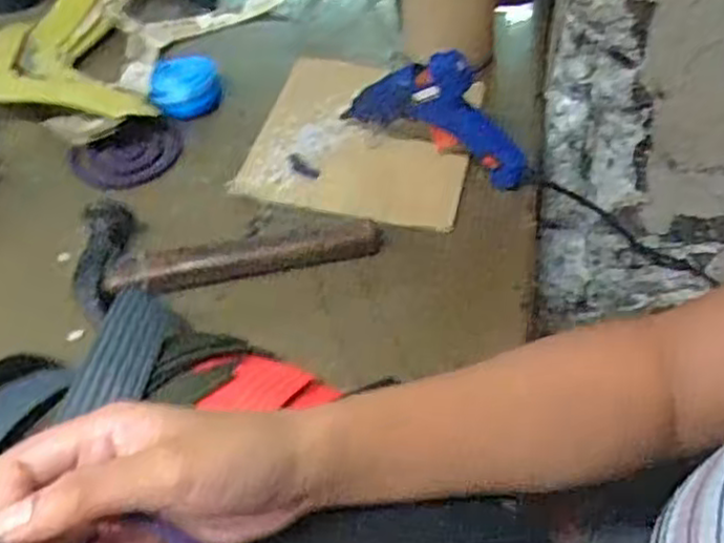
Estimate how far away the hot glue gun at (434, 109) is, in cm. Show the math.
Edge pixels: (359, 92), (530, 169)
Actual span across the view ≈ 13.0 cm
Apparent span = √((530 − 359)² + (169 − 92)²) = 188 px
Focal length ≈ 760 px
Depth = focal length × actual span ÷ apparent span = 760 × 13.0 ÷ 188 = 52.6 cm
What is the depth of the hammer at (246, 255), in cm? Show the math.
Edge pixels: (75, 298), (378, 226)
Actual span across the view ≈ 20.0 cm
Apparent span = √((378 − 75)² + (298 − 226)²) = 311 px
Depth = focal length × actual span ÷ apparent span = 760 × 20.0 ÷ 311 = 48.9 cm
